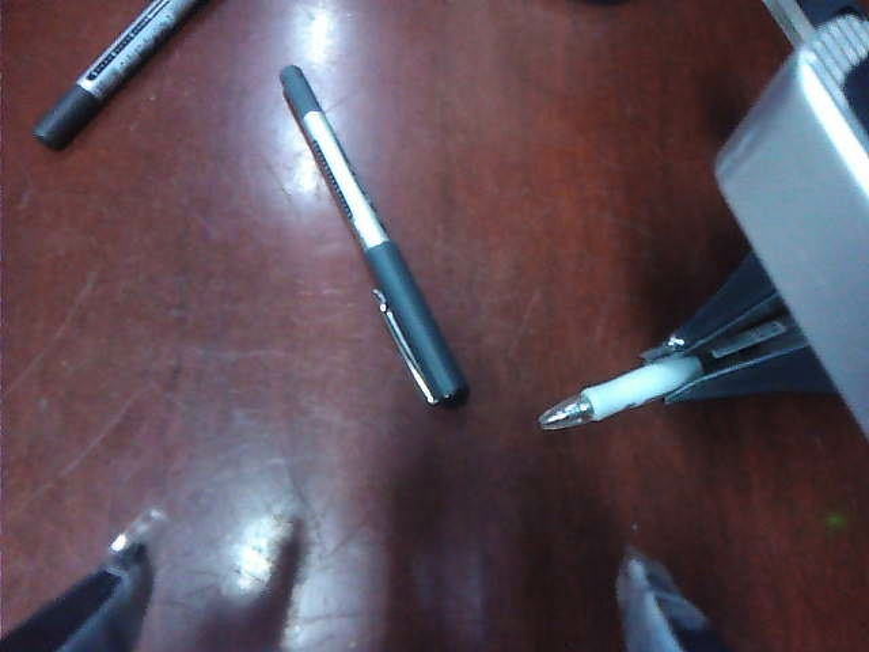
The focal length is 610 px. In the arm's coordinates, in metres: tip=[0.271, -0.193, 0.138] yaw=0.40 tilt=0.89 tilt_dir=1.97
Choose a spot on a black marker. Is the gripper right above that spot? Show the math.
Black marker: at (374, 238)
Spot straight below the gripper: (414, 576)
Gap right in the picture ≈ -0.016 m
Gap up in the picture ≈ 0.106 m
Picture right, in the arm's axes = (cos(yaw), sin(yaw)) = (cos(0.40), sin(0.40)) = (0.921, 0.389)
Picture up, in the arm's axes = (-sin(yaw), cos(yaw)) = (-0.389, 0.921)
Move = gap right × picture right + gap up × picture up = -0.016 × (0.921, 0.389) + 0.106 × (-0.389, 0.921) = (-0.056, 0.091) m
Goal = tip + move = (0.271, -0.193) + (-0.056, 0.091) = (0.215, -0.102) m
Length of the move = √((-0.056)² + 0.091²) = 0.107 m
Lined up (within 0.02 m)? 0.107 ≥ 0.02, so no
